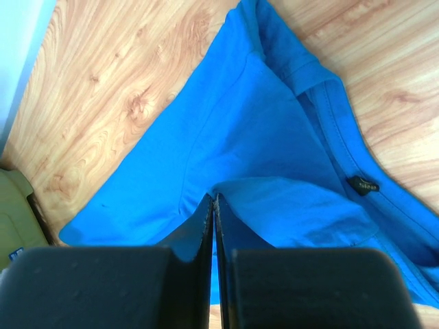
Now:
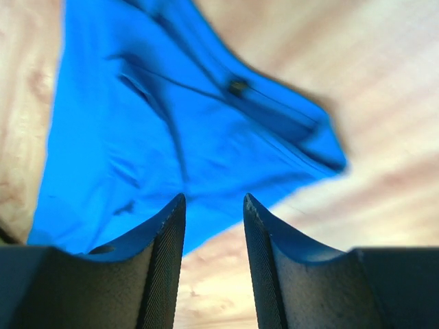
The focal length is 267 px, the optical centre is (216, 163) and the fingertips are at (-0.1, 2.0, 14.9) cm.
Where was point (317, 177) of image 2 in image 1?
[427, 302]
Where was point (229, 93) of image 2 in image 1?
[350, 187]
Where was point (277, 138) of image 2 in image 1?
[400, 253]
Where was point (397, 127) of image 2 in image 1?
out of view
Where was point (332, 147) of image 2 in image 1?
out of view
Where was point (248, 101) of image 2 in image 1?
[370, 201]
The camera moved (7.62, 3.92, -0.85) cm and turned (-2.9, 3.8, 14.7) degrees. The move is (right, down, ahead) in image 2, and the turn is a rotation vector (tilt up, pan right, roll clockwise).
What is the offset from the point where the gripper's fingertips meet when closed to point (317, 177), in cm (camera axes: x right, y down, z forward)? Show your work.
In image 1: (427, 302)
Lens distortion: small
With the camera's turn undone = (427, 302) rotated by (2.9, -3.8, -14.7) degrees = (420, 228)
Parallax in x = 420 - 317 = 103 px
Pixels from centre = 420 - 216 = 204 px
Depth = (focal length × move right - pixels from centre × move ahead) / parallax = (267 × 7.62 - 204 × (-0.85)) / 103 = (2034.54 - (-173.4)) / 103 = 2207.94 / 103 = 21.4 cm
Right of the camera = (x - centre x) × depth / focal length = (317 - 216) × 21.4 / 267 = 8.1 cm
Down from the camera = (y - centre y) × depth / focal length = (177 - 163) × 21.4 / 267 = 1.1 cm
Offset = (right, down, depth) - fingertips = (8.1, 1.1, 21.4) - (-0.1, 2.0, 14.9) = (8.2, -0.9, 6.5) cm
Is that point where the fingertips would close? no
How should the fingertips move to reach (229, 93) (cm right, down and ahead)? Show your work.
In image 1: (350, 187)
Lens distortion: small
With the camera's turn undone = (350, 187) rotated by (2.9, -3.8, -14.7) degrees = (329, 142)
Parallax in x = 329 - 229 = 100 px
Pixels from centre = 329 - 216 = 113 px
Depth = (focal length × move right - pixels from centre × move ahead) / parallax = (267 × 7.62 - 113 × (-0.85)) / 100 = (2034.54 - (-96.05)) / 100 = 2130.59 / 100 = 21.3 cm
Right of the camera = (x - centre x) × depth / focal length = (229 - 216) × 21.3 / 267 = 1.0 cm
Down from the camera = (y - centre y) × depth / focal length = (93 - 163) × 21.3 / 267 = -5.6 cm
Offset = (right, down, depth) - fingertips = (1.0, -5.6, 21.3) - (-0.1, 2.0, 14.9) = (1.1, -7.6, 6.4) cm
Is that point where the fingertips would close? no
